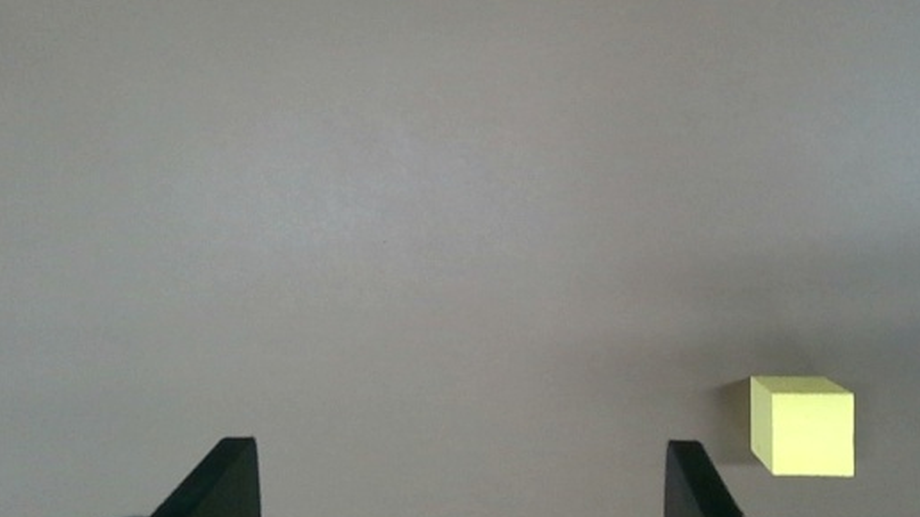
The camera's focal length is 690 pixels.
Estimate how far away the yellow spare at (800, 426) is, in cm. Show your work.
True span: about 7.8 cm
Opposite edges: (749, 426), (853, 426)
Span in the image = 853 - 749 = 104 px
Depth = focal length * true span / span in the image = 690 * 7.8 / 104 = 51.8 cm
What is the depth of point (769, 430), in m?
0.531
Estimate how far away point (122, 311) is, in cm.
63.1
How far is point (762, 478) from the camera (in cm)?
58.2
